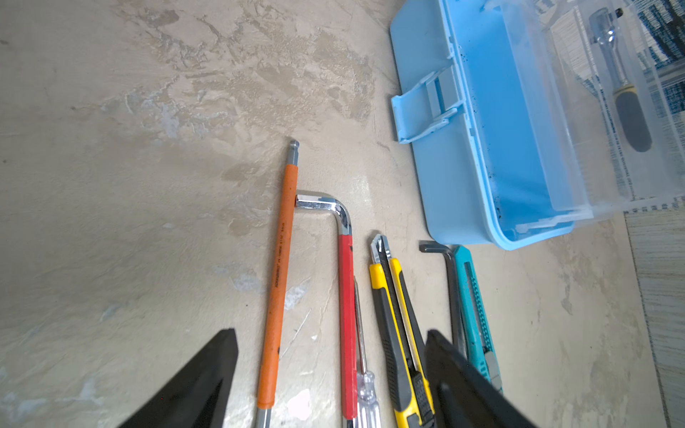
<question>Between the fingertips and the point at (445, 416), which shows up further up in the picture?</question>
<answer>The fingertips are further up in the picture.</answer>
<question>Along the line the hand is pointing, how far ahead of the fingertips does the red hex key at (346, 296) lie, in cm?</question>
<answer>The red hex key at (346, 296): 8.0 cm.</answer>
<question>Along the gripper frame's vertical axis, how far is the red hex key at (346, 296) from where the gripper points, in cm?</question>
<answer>The up/down offset of the red hex key at (346, 296) from the tool axis, in gripper coordinates, is 5.9 cm down.</answer>
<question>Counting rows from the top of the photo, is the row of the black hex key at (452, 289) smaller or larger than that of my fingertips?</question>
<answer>The row number is smaller for the black hex key at (452, 289).</answer>
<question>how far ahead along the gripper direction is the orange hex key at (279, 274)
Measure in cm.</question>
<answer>Looks like 7.2 cm.</answer>
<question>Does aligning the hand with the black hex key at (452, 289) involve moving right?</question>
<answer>Yes.</answer>
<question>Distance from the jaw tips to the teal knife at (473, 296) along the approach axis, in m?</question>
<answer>0.126 m more.</answer>
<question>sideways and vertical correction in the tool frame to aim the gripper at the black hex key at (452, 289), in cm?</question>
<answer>The in-plane displacement from the gripper axis to the black hex key at (452, 289) amounts to 13.2 cm to the right and 9.7 cm down.</answer>
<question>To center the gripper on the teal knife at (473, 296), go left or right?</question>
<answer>Looks like right.</answer>
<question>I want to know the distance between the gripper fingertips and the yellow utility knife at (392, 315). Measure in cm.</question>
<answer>Around 12.5 cm to the yellow utility knife at (392, 315).</answer>
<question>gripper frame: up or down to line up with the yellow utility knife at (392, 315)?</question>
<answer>For pointing at the yellow utility knife at (392, 315), the required vertical shift in the gripper's frame is down.</answer>
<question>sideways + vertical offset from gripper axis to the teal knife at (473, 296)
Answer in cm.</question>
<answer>To center the teal knife at (473, 296) on the tool axis, the gripper moves 15.7 cm to the right and 10.7 cm down.</answer>
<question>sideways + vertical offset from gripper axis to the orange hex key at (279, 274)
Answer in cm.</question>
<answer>The in-plane displacement from the gripper axis to the orange hex key at (279, 274) amounts to 3.4 cm to the left and 2.9 cm down.</answer>
